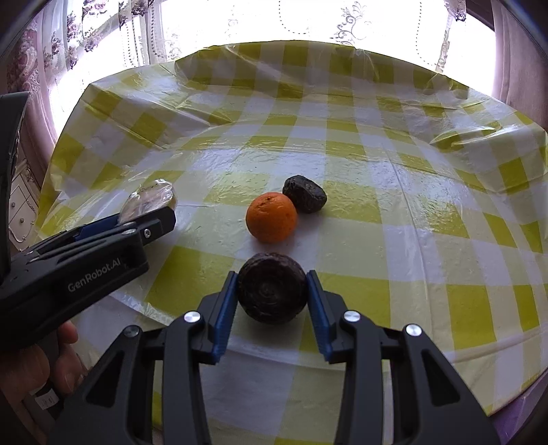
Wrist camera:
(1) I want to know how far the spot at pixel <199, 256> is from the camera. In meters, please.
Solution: Depth: 0.156 m.
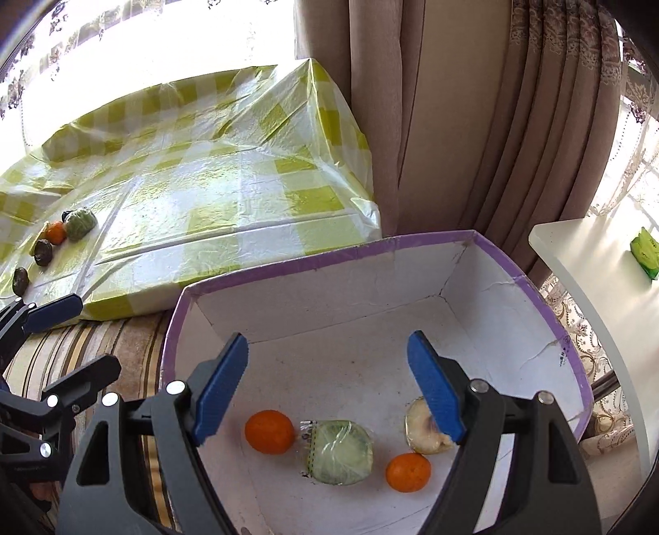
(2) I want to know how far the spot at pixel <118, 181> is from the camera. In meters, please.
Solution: Depth: 0.342 m.
